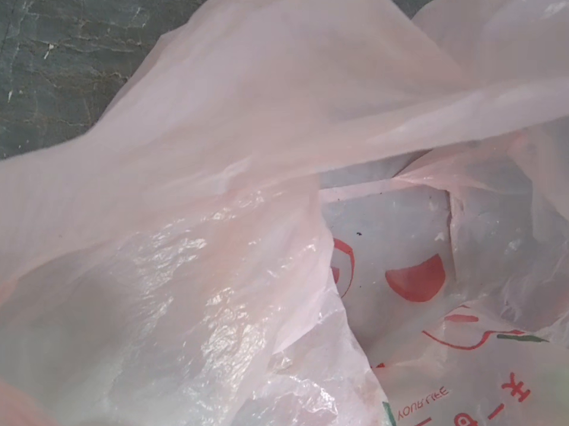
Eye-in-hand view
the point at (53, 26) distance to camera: 0.205 m
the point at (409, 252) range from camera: 0.336 m
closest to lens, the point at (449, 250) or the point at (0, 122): The point at (0, 122)
